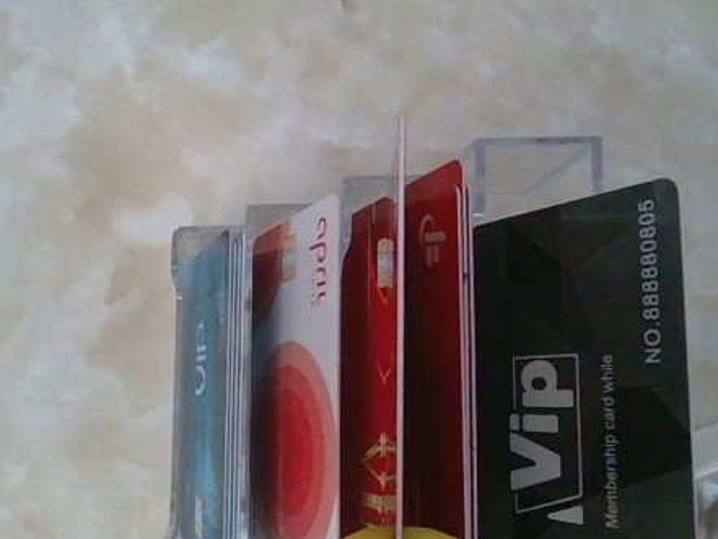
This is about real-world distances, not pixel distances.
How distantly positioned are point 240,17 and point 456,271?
155mm

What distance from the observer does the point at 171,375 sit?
0.20 m

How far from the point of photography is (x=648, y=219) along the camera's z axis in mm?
102

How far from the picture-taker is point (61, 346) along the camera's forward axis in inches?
8.17

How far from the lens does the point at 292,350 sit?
151 mm

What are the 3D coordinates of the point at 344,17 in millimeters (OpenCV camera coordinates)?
(-5, -86, 227)

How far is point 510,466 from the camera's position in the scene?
11.5 centimetres

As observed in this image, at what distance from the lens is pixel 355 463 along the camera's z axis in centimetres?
13.1

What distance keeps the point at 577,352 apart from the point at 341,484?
0.06m

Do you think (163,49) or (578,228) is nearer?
(578,228)

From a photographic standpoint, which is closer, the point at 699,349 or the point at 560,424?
the point at 560,424

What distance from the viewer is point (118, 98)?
8.77 inches

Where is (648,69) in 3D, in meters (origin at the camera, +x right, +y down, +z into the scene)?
(0.101, -0.070, 0.223)

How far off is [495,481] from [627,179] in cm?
13.7

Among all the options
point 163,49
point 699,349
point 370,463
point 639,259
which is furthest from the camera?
point 163,49

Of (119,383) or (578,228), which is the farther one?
(119,383)

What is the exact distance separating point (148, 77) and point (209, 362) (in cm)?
10.9

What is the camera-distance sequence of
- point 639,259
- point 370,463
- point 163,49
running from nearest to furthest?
point 639,259
point 370,463
point 163,49

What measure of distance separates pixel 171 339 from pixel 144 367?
0.01m

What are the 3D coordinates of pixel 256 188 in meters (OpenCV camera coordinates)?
(-0.034, -0.026, 0.216)

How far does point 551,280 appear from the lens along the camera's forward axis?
11.4 cm

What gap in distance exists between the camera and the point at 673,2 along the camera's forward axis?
0.23 m

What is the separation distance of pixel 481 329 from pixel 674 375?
1.53 inches
